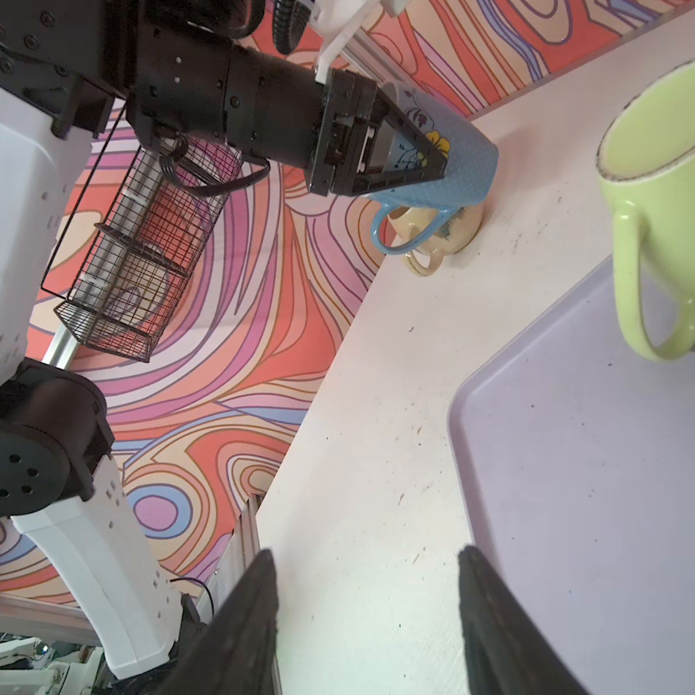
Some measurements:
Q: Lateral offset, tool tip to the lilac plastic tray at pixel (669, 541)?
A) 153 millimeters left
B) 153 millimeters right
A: B
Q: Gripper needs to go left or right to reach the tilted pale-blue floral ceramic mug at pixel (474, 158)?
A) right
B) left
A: A
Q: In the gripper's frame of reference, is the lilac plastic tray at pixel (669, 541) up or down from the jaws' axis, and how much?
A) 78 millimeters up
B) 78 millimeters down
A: B
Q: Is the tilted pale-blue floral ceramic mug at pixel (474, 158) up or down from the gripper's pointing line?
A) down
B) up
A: B
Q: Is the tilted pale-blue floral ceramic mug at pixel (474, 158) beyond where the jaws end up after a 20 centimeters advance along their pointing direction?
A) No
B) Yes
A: B
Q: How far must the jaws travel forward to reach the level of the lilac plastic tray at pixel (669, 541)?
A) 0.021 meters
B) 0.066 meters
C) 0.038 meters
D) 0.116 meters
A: B
